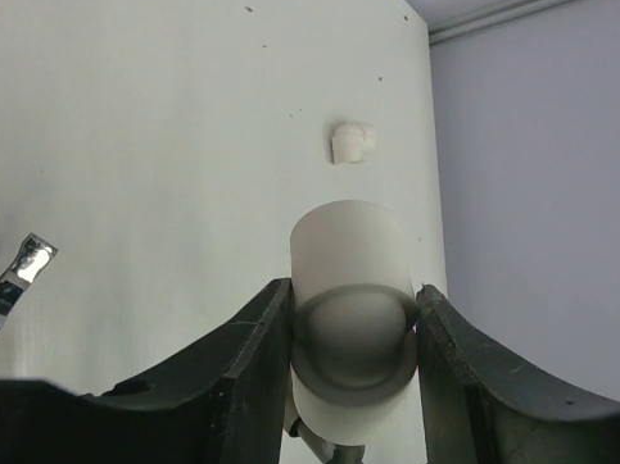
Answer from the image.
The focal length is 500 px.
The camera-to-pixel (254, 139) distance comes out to 46.0 cm.
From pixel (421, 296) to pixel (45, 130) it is 26.8 cm.
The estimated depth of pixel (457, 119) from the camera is 87.0 cm.
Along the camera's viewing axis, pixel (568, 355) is 73.2 cm out.
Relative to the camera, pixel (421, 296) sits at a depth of 12.9 cm.
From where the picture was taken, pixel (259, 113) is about 46.9 cm away.
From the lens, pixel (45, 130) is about 30.7 cm away.
